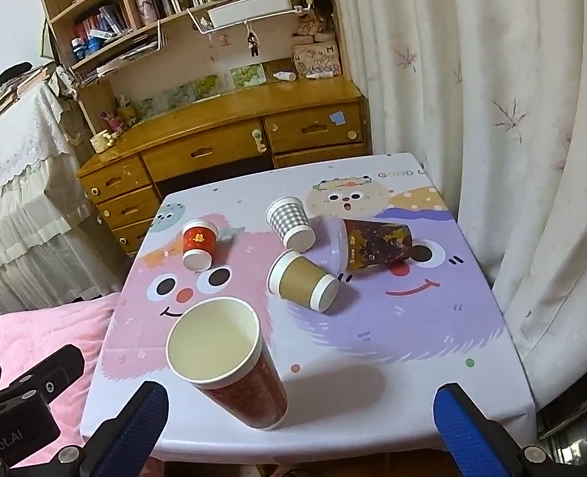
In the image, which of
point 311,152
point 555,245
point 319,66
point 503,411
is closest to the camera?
point 555,245

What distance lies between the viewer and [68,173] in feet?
4.316

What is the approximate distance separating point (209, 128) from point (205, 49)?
0.653m

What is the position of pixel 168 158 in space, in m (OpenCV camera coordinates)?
(-0.516, -0.348, 1.246)

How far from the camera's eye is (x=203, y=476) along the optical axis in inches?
35.04

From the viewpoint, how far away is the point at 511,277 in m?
0.386

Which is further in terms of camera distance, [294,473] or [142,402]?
[294,473]

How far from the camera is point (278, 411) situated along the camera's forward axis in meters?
0.346

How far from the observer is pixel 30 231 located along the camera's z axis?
1287 mm

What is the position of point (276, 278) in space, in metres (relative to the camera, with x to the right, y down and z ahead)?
(-0.025, 0.061, 0.485)

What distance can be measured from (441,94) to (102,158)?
1382 mm

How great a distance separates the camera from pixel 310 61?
1.380 m

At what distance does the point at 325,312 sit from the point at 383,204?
304 mm

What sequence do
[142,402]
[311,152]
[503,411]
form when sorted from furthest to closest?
1. [311,152]
2. [503,411]
3. [142,402]

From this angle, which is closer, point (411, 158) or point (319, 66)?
point (411, 158)

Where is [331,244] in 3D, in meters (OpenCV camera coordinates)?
(0.072, 0.010, 0.608)

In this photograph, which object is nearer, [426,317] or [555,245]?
[555,245]

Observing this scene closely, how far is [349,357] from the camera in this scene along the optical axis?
1.386 feet

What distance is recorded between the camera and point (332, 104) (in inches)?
43.92

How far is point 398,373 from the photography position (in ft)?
1.270

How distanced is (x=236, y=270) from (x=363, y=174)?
15.79 inches

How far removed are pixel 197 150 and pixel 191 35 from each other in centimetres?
75.7

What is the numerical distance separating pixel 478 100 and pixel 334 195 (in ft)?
1.312
